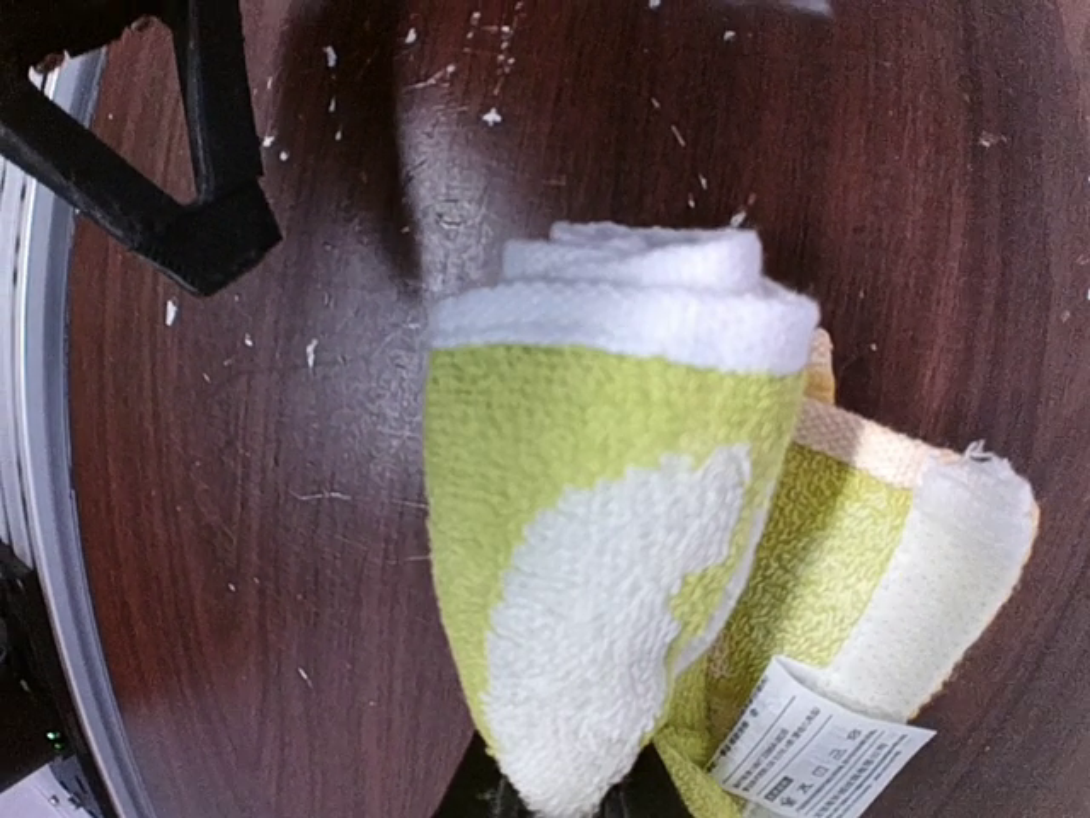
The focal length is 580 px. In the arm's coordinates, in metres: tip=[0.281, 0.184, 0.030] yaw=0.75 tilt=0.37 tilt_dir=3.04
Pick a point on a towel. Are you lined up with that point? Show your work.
Towel: pixel (622, 433)
Where the gripper would land: (587, 655)
Error right in the picture: about 0.014 m
Error up in the picture: about 0.056 m
Picture right, in the arm's axes = (cos(yaw), sin(yaw)) = (cos(0.75), sin(0.75)) = (0.732, 0.682)
Picture up, in the arm's axes = (-sin(yaw), cos(yaw)) = (-0.682, 0.732)
Move = error right * picture right + error up * picture up = 0.014 * (0.732, 0.682) + 0.056 * (-0.682, 0.732) = (-0.028, 0.051) m
Target = tip + move = (0.281, 0.184) + (-0.028, 0.051) = (0.253, 0.235) m
Length of the move = sqrt((-0.028)^2 + 0.051^2) = 0.058 m
Lined up (within 0.02 m)? 0.058 >= 0.02, so no
